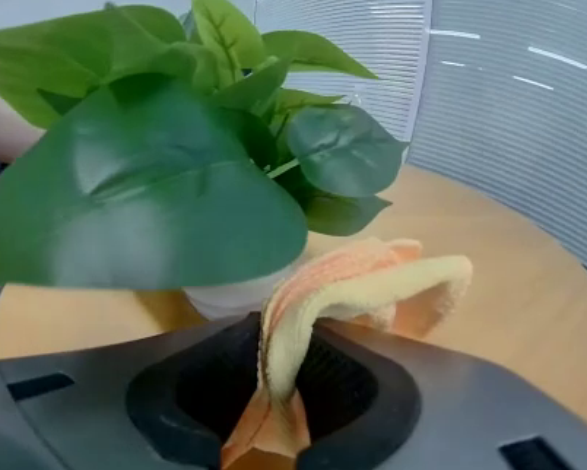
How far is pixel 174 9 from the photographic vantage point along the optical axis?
1352 mm

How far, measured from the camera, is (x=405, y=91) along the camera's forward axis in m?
0.738

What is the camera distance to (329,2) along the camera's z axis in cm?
73.1

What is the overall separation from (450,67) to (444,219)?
2.258 ft

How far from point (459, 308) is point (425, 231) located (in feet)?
0.524

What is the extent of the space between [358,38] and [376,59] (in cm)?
13.8

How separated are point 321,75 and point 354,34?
25.6 centimetres

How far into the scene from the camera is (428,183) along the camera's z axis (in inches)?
22.32

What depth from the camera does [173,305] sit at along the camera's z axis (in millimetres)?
180

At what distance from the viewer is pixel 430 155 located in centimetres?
78.9

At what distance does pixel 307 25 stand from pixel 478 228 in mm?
1220

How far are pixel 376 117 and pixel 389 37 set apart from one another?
0.355 meters

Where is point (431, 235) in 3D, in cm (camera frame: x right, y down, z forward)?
(22.2, 0.6, 33.0)

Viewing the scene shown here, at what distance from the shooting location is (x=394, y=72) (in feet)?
2.381

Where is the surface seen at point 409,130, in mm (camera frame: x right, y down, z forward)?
(486, -414, 795)

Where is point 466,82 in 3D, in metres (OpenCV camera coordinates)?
(0.649, -0.528, 0.582)

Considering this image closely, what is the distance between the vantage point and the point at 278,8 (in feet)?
2.958

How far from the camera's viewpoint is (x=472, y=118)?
2.051 feet
